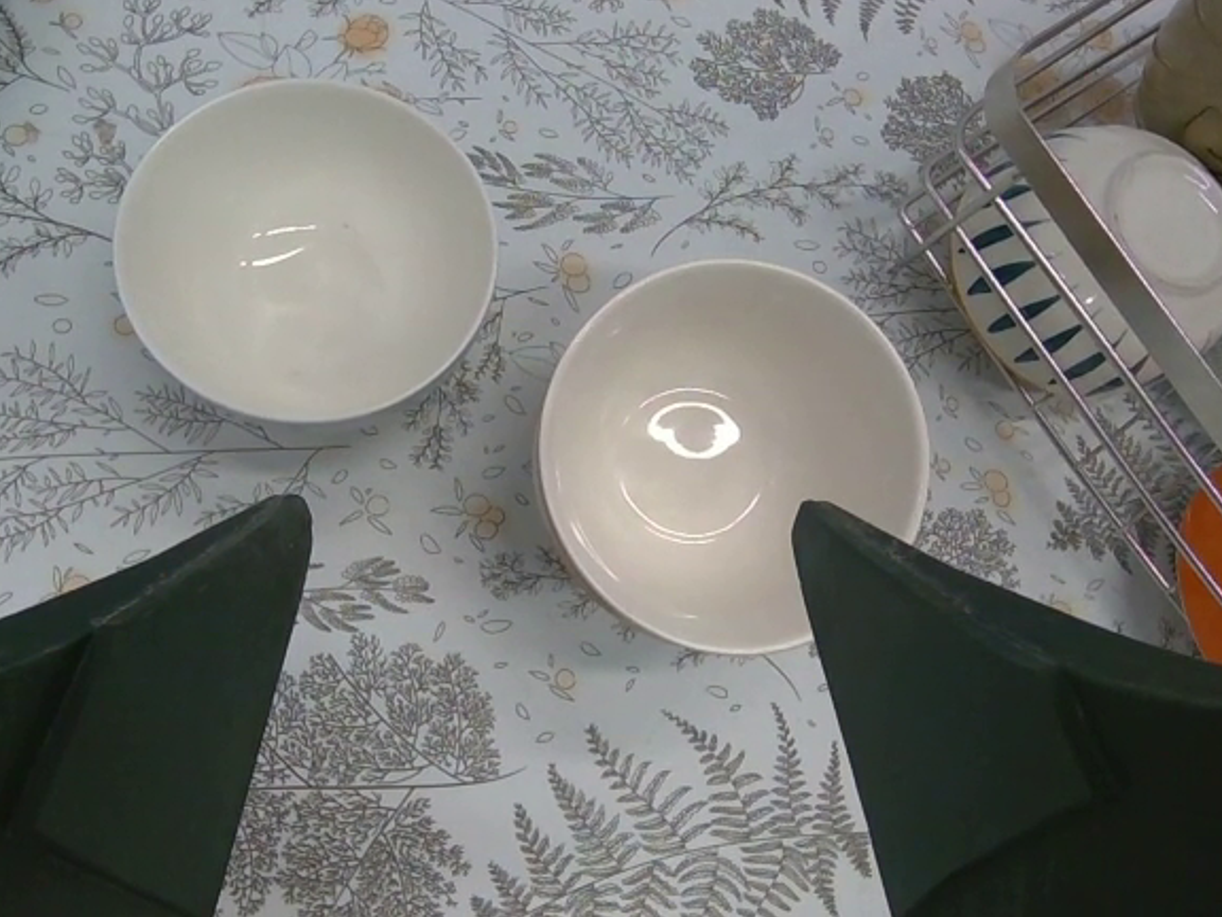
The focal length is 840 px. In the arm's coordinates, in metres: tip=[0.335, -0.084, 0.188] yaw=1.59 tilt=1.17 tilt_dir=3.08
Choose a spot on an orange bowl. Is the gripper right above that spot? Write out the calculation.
Orange bowl: at (1208, 533)
Going straight down, the gripper lands at: (469, 591)
Gap right in the picture ≈ 0.284 m
Gap up in the picture ≈ 0.024 m
Picture right, in the arm's axes = (cos(yaw), sin(yaw)) = (cos(1.59), sin(1.59)) = (-0.019, 1.000)
Picture up, in the arm's axes = (-sin(yaw), cos(yaw)) = (-1.000, -0.019)
Move = gap right * picture right + gap up * picture up = 0.284 * (-0.019, 1.000) + 0.024 * (-1.000, -0.019) = (-0.029, 0.284) m
Target = tip + move = (0.335, -0.084) + (-0.029, 0.284) = (0.306, 0.200) m
Length of the move = sqrt((-0.029)^2 + 0.284^2) = 0.285 m
Lined up (within 0.02 m)? 0.285 >= 0.02, so no
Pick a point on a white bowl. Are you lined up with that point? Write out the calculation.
White bowl: at (308, 251)
Going straight down, the gripper lands at: (469, 591)
Gap right in the picture ≈ -0.066 m
Gap up in the picture ≈ 0.121 m
Picture right, in the arm's axes = (cos(yaw), sin(yaw)) = (cos(1.59), sin(1.59)) = (-0.019, 1.000)
Picture up, in the arm's axes = (-sin(yaw), cos(yaw)) = (-1.000, -0.019)
Move = gap right * picture right + gap up * picture up = -0.066 * (-0.019, 1.000) + 0.121 * (-1.000, -0.019) = (-0.120, -0.068) m
Target = tip + move = (0.335, -0.084) + (-0.120, -0.068) = (0.215, -0.152) m
Length of the move = sqrt((-0.120)^2 + (-0.068)^2) = 0.138 m
Lined up (within 0.02 m)? 0.138 >= 0.02, so no
